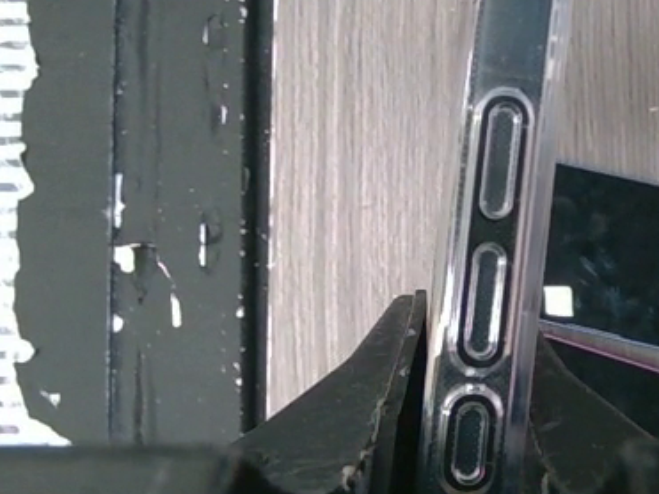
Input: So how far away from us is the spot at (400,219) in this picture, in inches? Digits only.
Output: 13.8
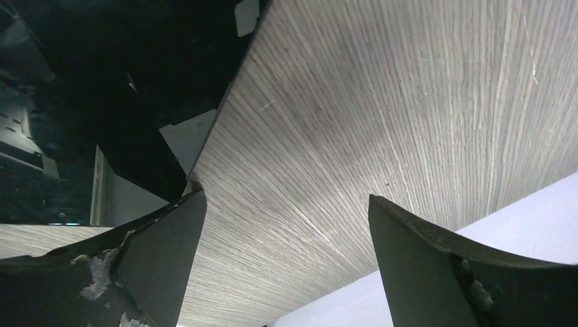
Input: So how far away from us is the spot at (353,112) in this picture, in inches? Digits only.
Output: 5.5
